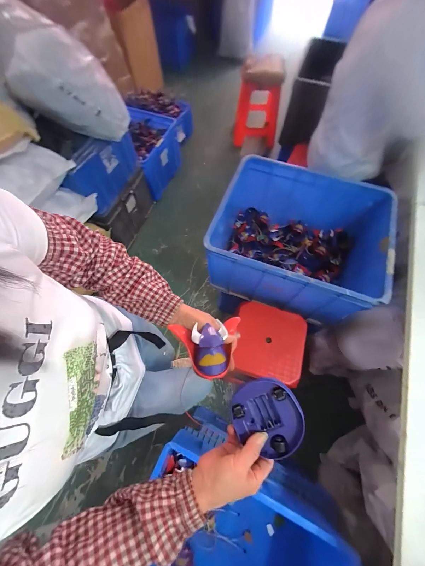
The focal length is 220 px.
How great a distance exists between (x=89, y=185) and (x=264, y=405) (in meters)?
1.20

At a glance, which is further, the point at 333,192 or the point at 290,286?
the point at 333,192

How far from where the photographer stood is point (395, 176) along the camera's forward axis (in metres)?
0.97

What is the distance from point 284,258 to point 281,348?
407 millimetres

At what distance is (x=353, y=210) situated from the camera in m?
0.91

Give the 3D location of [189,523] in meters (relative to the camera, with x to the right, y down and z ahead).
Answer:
(-0.029, 0.305, 0.278)

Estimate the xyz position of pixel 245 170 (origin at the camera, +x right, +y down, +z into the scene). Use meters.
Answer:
(0.136, -0.460, 0.894)

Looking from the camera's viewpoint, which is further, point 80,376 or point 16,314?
point 80,376

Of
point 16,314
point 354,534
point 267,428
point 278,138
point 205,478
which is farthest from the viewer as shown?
point 278,138

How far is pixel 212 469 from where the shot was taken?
31.1 centimetres

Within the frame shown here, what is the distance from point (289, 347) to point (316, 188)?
635 mm

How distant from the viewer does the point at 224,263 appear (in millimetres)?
766

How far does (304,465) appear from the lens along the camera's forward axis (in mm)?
1013

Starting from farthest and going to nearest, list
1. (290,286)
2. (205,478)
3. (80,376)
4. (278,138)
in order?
(278,138)
(290,286)
(205,478)
(80,376)

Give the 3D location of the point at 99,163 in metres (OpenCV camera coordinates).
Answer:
(-0.518, -0.550, 1.010)

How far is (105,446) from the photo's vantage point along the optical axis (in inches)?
15.97

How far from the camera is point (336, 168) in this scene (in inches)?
40.95

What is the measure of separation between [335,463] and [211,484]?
1009mm

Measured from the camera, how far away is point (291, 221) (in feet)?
3.57

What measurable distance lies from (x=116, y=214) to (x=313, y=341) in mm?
1312

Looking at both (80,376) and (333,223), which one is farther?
(333,223)

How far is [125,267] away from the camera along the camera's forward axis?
1.288 ft

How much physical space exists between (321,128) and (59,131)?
1.10m
